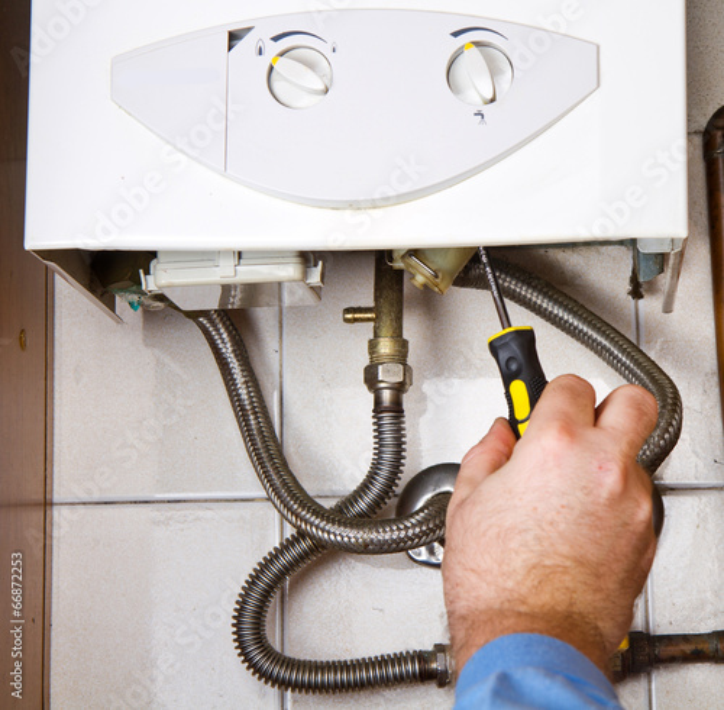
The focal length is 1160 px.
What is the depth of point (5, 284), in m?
0.840
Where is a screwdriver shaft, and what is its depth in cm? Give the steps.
Position in the image: (494, 289)
Edges: (481, 247), (507, 328)
Apparent size = sqrt((507 - 481)**2 + (328 - 247)**2) = 85 px
Actual size ~ 5.6 cm
Depth = focal length * actual size / apparent size = 1160 * 5.6 / 85 = 76.4 cm
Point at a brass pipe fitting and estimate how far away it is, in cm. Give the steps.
Position in the image: (385, 338)
Edges: (381, 251), (388, 409)
Apparent size = sqrt((388 - 381)**2 + (409 - 251)**2) = 158 px
Actual size ~ 11.5 cm
Depth = focal length * actual size / apparent size = 1160 * 11.5 / 158 = 84.4 cm
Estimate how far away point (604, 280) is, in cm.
91.6
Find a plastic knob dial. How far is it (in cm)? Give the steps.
Position in the image: (480, 74)
Edges: (448, 78), (511, 70)
Apparent size = sqrt((511 - 448)**2 + (78 - 70)**2) = 64 px
Actual size ~ 4.0 cm
Depth = focal length * actual size / apparent size = 1160 * 4.0 / 64 = 72.5 cm
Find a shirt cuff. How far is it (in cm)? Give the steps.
Position in the image: (536, 660)
Edges: (471, 658), (607, 678)
Apparent size = sqrt((607 - 471)**2 + (678 - 658)**2) = 137 px
Actual size ~ 6.6 cm
Depth = focal length * actual size / apparent size = 1160 * 6.6 / 137 = 55.9 cm
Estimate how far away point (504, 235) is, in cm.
70.3
